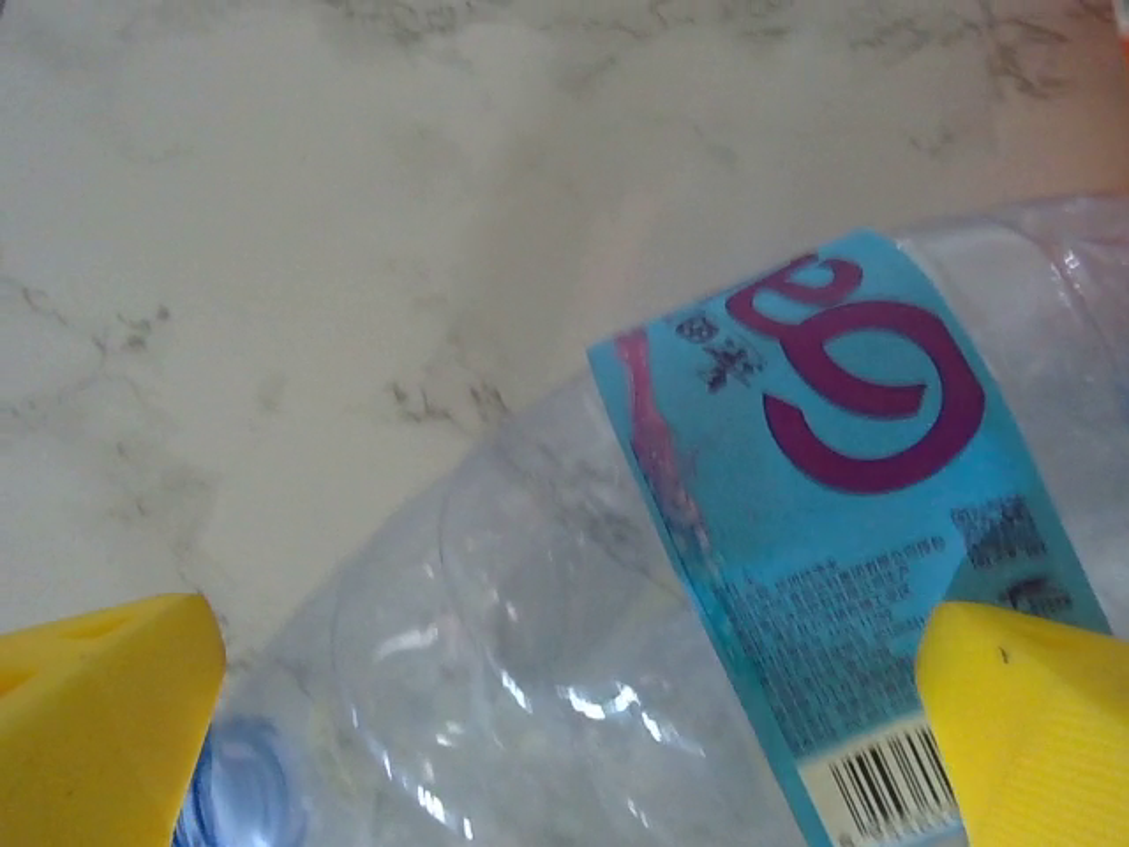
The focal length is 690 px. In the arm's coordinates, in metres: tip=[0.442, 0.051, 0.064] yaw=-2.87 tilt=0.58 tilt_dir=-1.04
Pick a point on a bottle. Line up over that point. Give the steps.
Bottle: pixel (503, 678)
Spot straight below the gripper: (610, 573)
Gap right in the image ≈ -0.023 m
Gap up in the image ≈ -0.024 m
Image right, in the arm's axes = (cos(yaw), sin(yaw)) = (cos(-2.87), sin(-2.87)) = (-0.963, -0.268)
Image up, in the arm's axes = (-sin(yaw), cos(yaw)) = (0.268, -0.963)
Move = gap right * image right + gap up * image up = -0.023 * (-0.963, -0.268) + (-0.024) * (0.268, -0.963) = (0.016, 0.029) m
New position = tip + move = (0.442, 0.051) + (0.016, 0.029) = (0.458, 0.080) m
Length of the move = sqrt(0.016^2 + 0.029^2) = 0.033 m
Lined up before the move (within 0.02 m)? 0.033 >= 0.02, so no
